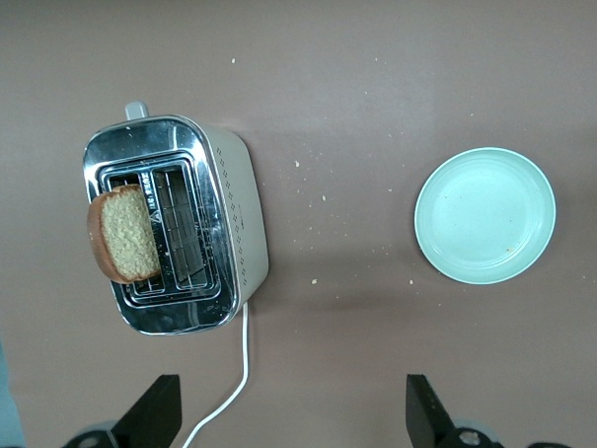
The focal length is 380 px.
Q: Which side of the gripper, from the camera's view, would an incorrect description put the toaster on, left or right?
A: right
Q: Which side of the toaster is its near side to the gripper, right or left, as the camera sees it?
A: right
